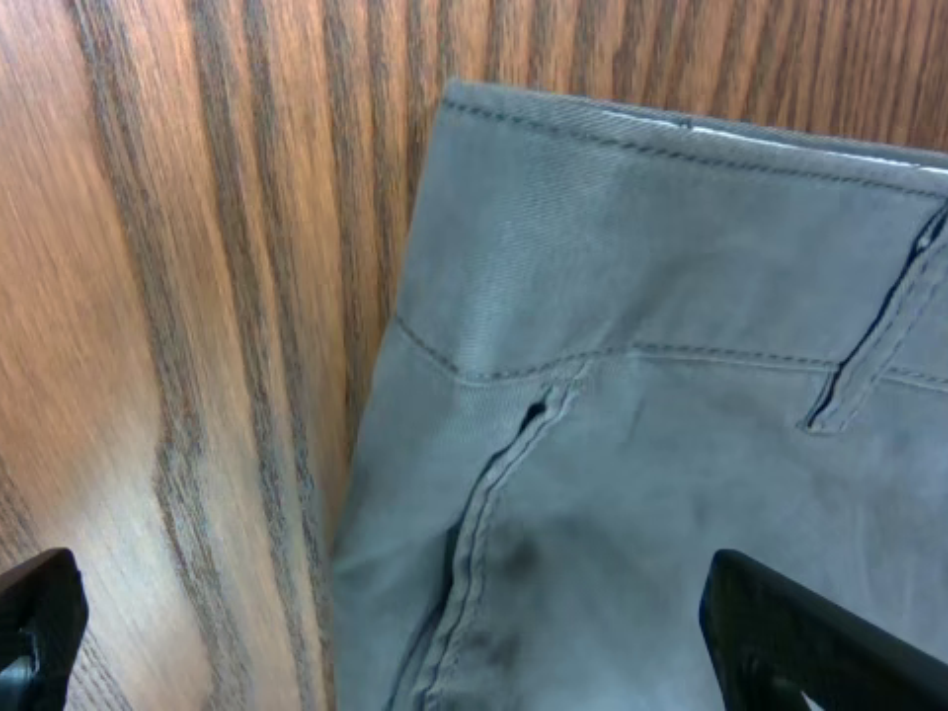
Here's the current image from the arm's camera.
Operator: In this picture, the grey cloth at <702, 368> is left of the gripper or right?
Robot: right
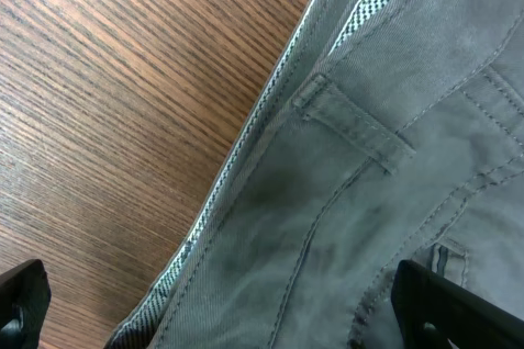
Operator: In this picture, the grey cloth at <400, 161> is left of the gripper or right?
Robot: right
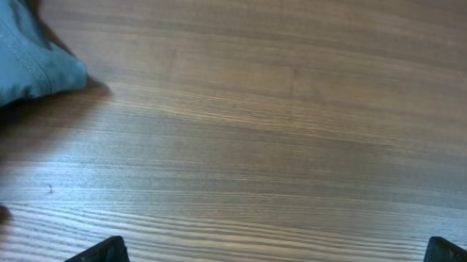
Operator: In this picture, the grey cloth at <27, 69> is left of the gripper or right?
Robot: left
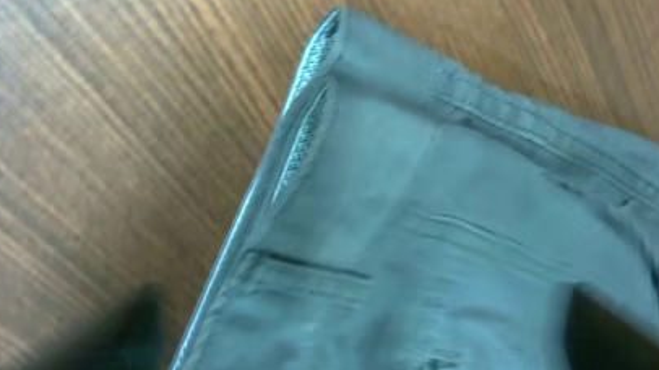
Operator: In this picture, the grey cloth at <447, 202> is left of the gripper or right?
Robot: right
